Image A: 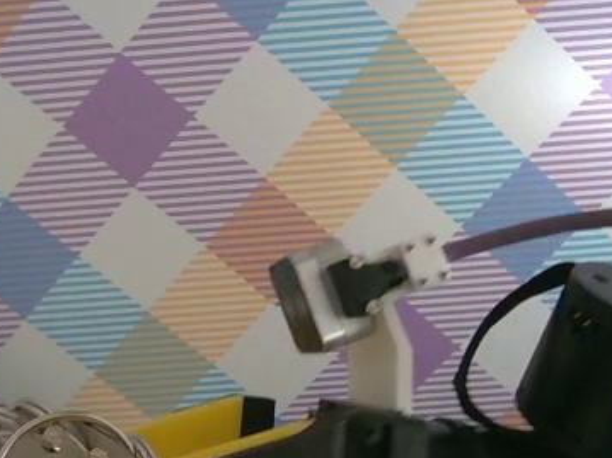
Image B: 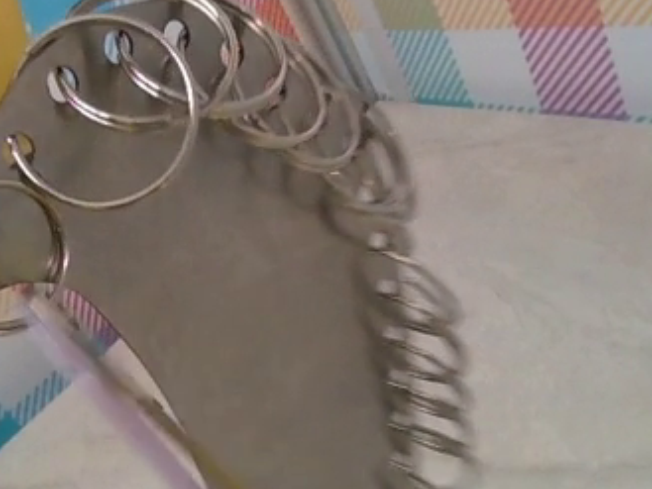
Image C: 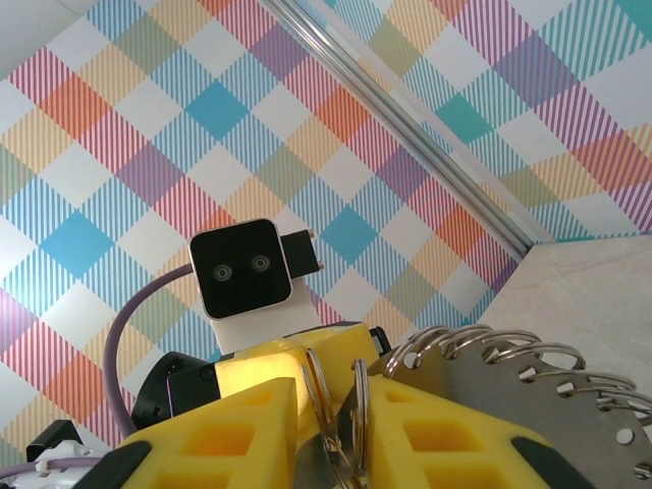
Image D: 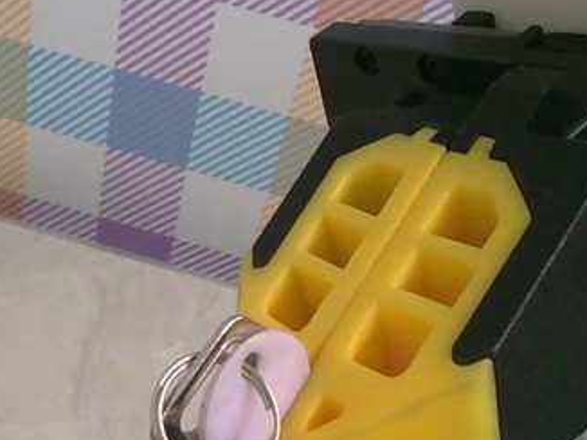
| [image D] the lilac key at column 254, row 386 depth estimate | 10.0 centimeters |
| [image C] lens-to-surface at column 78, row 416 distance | 67.5 centimeters |
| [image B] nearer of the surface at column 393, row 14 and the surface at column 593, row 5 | the surface at column 593, row 5 |
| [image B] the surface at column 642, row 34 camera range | 65.7 centimeters |
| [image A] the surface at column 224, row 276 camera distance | 65.4 centimeters |
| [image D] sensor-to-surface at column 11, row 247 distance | 67.5 centimeters |
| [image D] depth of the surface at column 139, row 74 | 68.7 centimeters |
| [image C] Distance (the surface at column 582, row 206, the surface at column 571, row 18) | 32.5 centimeters |
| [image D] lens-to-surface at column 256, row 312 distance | 12.2 centimeters |
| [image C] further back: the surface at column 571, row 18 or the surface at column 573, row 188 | the surface at column 573, row 188 |
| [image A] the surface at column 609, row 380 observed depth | 24.0 centimeters |
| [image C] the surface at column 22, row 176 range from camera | 68.5 centimeters |
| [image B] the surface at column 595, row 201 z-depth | 64.0 centimeters |
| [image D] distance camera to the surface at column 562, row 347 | 11.5 centimeters |
